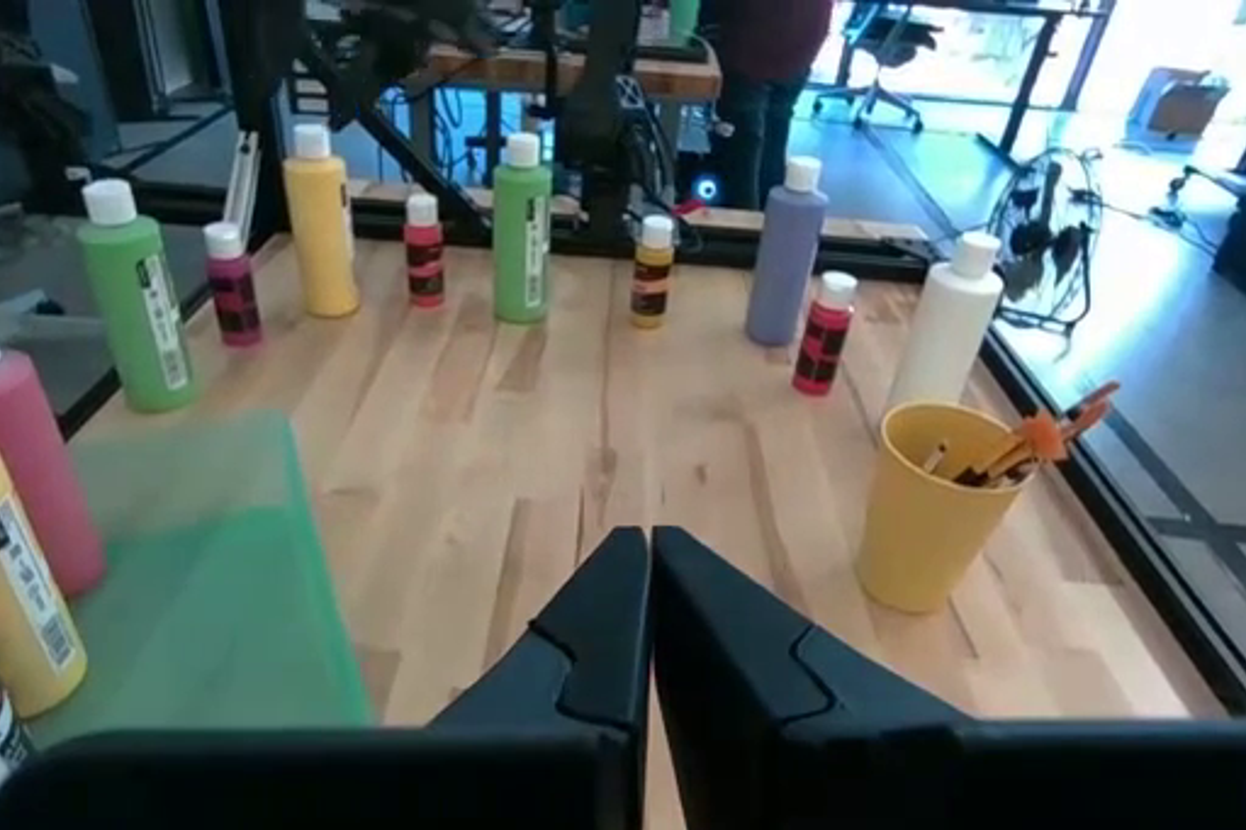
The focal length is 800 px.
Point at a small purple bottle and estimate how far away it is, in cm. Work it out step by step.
Pixel: (797, 203)
Opposite edges: (769, 343), (806, 157)
Span in pixels = sqrt((806 - 769)**2 + (343 - 157)**2) = 190 px
True span ~ 16.4 cm
Distance from the camera = focal length * true span / span in pixels = 800 * 16.4 / 190 = 69.1 cm
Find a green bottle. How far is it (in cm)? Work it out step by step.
Pixel: (125, 271)
Opposite edges: (106, 181), (163, 411)
Span in pixels = sqrt((163 - 106)**2 + (411 - 181)**2) = 237 px
True span ~ 16.4 cm
Distance from the camera = focal length * true span / span in pixels = 800 * 16.4 / 237 = 55.4 cm
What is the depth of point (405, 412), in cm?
60.6
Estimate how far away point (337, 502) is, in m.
0.518
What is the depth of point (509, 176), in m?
0.655
